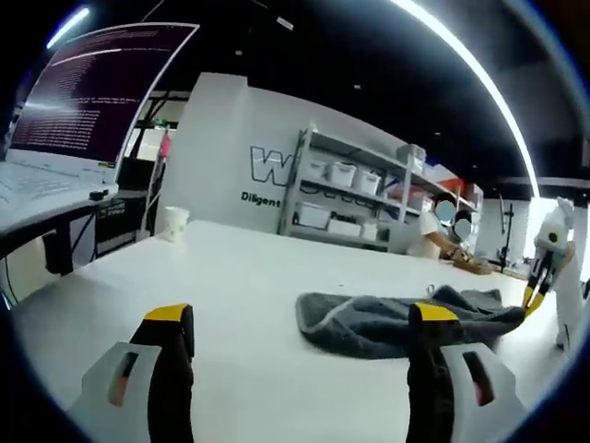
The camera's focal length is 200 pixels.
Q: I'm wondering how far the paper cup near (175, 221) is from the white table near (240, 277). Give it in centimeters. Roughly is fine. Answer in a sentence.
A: The distance from the white table near (240, 277) to the paper cup near (175, 221) is 24 cm.
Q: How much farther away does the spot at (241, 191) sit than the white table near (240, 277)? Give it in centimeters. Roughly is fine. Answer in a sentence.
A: Along the viewing axis, the spot at (241, 191) lies beyond the white table near (240, 277) by 215 cm.
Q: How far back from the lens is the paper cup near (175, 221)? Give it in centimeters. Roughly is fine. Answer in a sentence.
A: Relative to the camera, the paper cup near (175, 221) sits at a depth of 42 cm.
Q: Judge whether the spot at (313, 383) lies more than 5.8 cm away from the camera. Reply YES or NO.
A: YES
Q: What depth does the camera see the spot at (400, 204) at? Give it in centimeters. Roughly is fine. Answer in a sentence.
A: The depth of the spot at (400, 204) is 238 cm.
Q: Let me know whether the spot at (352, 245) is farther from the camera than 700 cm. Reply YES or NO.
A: NO
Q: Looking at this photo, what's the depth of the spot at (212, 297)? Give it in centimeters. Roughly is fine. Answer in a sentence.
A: The distance from the camera to the spot at (212, 297) is 25 cm.
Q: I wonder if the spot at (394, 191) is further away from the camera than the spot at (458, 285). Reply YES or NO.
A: YES
